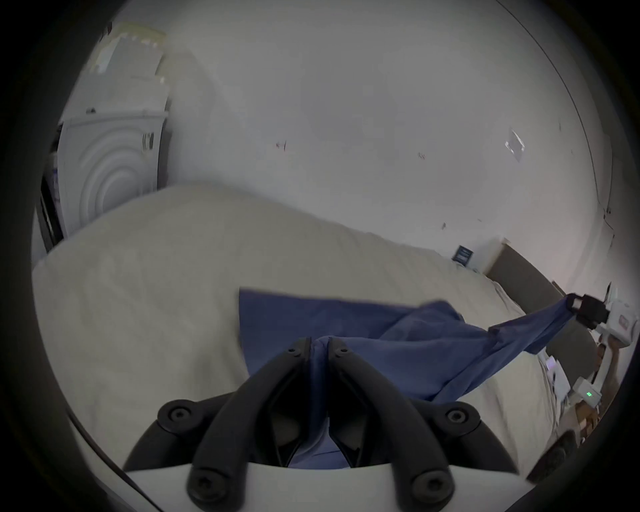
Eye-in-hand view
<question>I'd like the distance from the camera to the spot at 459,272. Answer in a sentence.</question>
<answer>By my estimate, the spot at 459,272 is 0.862 meters from the camera.</answer>
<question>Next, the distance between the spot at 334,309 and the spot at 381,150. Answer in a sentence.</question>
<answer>A straight line from the spot at 334,309 to the spot at 381,150 would be 0.759 meters long.</answer>
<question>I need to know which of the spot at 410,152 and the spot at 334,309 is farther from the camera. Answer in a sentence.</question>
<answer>Comparing how far the spot at 410,152 and the spot at 334,309 are from the camera, the farther is the spot at 410,152.</answer>
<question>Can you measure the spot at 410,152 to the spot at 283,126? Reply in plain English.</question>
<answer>Straight-line distance, the spot at 410,152 to the spot at 283,126: 0.600 meters.</answer>
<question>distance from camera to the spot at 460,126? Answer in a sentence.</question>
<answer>The distance from the camera to the spot at 460,126 is 0.647 meters.</answer>
